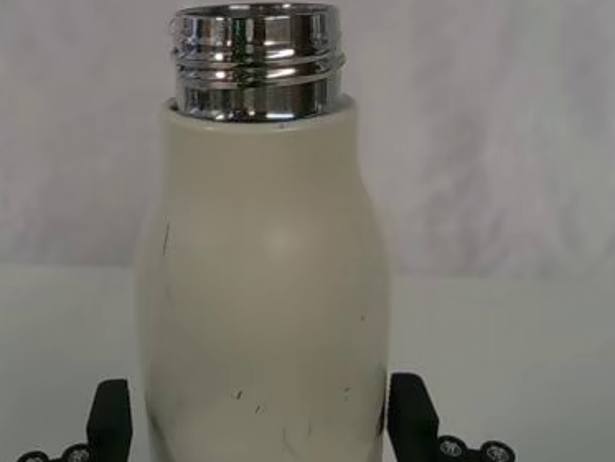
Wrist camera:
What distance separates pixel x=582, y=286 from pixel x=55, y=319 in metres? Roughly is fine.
around 0.38 m
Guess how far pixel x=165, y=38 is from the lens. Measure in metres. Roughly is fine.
around 0.51 m
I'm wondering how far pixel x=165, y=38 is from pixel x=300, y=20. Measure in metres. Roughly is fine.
around 0.40 m
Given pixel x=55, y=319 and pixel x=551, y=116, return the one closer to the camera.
pixel x=55, y=319
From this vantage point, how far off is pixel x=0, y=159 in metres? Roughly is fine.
around 0.56 m
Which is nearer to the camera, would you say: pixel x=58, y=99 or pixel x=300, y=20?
pixel x=300, y=20
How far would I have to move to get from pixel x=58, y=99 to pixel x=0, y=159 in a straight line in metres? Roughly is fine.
around 0.08 m
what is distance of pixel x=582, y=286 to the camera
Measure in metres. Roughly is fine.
around 0.50 m
